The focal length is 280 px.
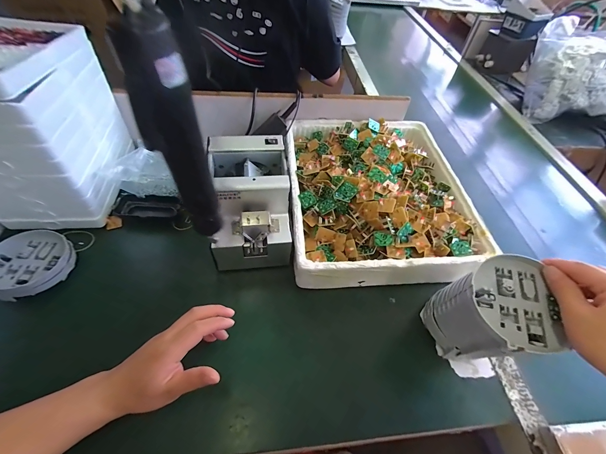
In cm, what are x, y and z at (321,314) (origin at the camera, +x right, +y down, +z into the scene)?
(3.1, 14.8, 46.7)

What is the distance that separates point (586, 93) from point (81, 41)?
4.233 ft

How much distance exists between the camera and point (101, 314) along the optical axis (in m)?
0.486

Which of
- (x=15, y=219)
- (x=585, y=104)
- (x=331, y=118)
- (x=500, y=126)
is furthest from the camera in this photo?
(x=500, y=126)

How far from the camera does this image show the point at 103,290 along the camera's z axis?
0.489 metres

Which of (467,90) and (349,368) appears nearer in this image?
(349,368)

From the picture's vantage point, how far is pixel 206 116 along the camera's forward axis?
0.561 m

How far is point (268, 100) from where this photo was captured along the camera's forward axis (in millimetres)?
612

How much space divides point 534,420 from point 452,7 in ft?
7.795

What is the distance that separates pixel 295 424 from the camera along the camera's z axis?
0.430 metres

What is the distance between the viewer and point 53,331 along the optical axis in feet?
1.456

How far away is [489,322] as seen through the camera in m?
0.294

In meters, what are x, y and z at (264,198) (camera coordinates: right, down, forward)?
(-0.060, -0.044, 0.429)

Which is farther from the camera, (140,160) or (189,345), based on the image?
(140,160)

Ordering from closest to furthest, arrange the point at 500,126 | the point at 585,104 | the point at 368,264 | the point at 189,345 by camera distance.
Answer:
1. the point at 189,345
2. the point at 368,264
3. the point at 585,104
4. the point at 500,126

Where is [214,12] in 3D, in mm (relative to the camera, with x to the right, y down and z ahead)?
(-249, -604, 781)

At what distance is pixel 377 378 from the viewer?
1.505 feet

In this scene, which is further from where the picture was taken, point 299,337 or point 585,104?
point 585,104

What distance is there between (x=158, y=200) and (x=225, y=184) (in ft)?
0.737

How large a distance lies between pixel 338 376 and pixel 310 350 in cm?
6.3

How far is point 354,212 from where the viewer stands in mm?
480

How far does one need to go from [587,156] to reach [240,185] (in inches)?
44.35

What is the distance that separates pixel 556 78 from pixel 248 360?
1.204m
